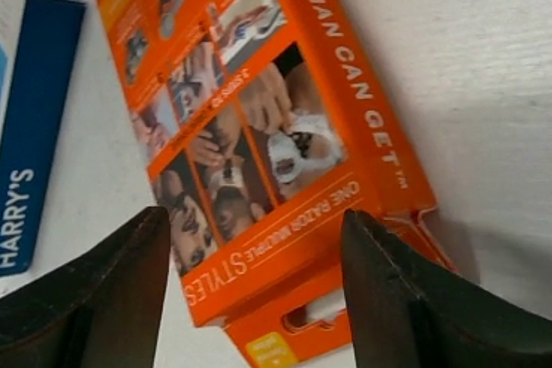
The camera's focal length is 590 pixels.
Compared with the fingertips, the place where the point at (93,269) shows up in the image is lower.
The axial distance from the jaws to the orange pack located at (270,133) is 4 centimeters.
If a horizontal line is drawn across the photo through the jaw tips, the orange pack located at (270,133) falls above it.
